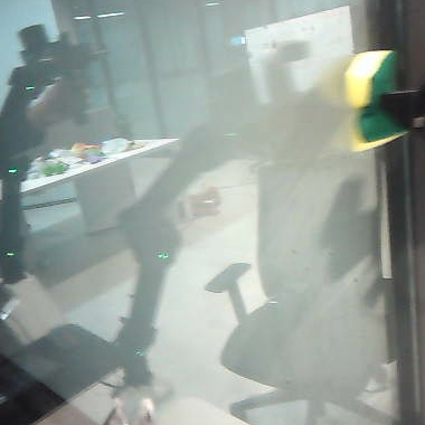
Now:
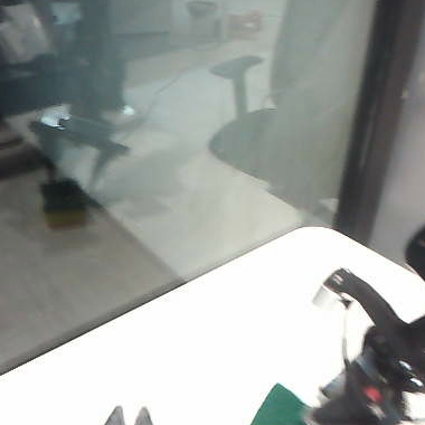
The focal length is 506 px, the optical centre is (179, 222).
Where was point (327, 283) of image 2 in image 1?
out of view
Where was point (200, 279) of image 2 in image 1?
out of view
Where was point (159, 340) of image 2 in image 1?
out of view
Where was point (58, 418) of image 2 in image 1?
out of view
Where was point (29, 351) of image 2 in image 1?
out of view
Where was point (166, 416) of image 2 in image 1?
out of view
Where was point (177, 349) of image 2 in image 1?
out of view
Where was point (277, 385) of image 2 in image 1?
out of view
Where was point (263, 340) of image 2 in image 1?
out of view
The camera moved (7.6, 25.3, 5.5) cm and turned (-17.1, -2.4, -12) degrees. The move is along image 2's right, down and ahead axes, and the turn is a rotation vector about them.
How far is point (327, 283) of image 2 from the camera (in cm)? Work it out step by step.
In image 1: out of view, so can't triangulate
Estimated depth ≈ 46.9 cm
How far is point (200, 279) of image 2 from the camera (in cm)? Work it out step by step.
In image 1: out of view, so can't triangulate
Estimated depth ≈ 71.9 cm
